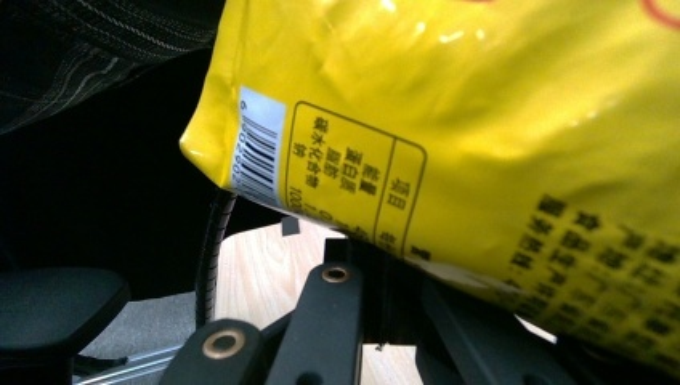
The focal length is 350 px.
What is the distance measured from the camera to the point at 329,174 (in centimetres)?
6.4

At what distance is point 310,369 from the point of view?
50 mm

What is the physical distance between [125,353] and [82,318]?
111.8 centimetres

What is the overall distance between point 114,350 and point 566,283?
1.437m

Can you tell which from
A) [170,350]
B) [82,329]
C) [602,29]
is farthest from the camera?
[170,350]

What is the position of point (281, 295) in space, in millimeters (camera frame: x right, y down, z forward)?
(-52, 93, 312)

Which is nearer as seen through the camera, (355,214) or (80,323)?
(355,214)

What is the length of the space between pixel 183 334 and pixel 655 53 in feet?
4.491

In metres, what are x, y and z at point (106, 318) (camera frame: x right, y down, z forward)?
(-0.172, 0.093, 0.256)

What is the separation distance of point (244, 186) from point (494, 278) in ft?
0.167

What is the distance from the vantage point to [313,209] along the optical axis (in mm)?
69

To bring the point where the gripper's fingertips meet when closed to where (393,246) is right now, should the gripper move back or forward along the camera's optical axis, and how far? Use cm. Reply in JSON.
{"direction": "back", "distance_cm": 4.9}

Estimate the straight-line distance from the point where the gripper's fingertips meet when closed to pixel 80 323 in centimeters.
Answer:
23.7

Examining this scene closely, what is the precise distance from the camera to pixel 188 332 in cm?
119.0

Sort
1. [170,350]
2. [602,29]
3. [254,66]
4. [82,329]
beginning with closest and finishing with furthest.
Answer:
[602,29], [254,66], [82,329], [170,350]

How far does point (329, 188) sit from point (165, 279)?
1.162 m

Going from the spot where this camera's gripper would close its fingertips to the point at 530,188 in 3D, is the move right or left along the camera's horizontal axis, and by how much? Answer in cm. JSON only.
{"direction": "right", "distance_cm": 1.8}

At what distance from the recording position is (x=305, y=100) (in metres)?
0.062

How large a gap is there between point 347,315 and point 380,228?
0.054 feet

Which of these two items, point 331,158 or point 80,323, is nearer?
point 331,158

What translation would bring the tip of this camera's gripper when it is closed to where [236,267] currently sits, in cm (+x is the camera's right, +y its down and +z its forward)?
(-11.5, 7.0, 24.7)

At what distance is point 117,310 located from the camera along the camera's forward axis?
26.9cm

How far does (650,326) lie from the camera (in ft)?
0.156

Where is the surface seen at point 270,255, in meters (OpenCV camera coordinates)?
(-0.074, 0.068, 0.373)

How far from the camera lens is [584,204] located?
0.151ft

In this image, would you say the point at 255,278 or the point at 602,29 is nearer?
the point at 602,29

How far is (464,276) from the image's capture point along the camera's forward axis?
0.060m
